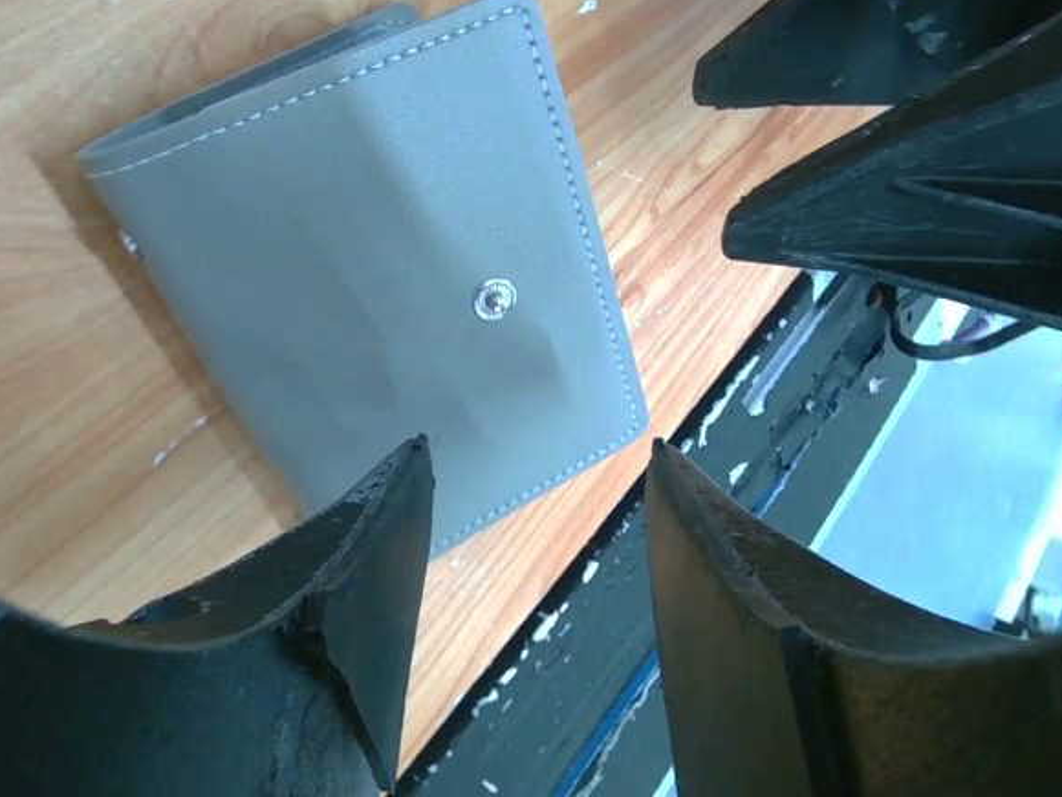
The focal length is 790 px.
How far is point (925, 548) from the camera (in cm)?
50.7
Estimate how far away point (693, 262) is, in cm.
26.1
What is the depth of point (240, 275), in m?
0.135
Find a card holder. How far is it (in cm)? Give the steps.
Location: (346, 196)
Edge pixels: (211, 373), (588, 192)
Span in the image = √((588 − 211)² + (373 − 192)²) = 418 px
True span ≈ 7.8 cm
Depth = focal length × true span / span in the image = 790 × 7.8 / 418 = 14.7 cm
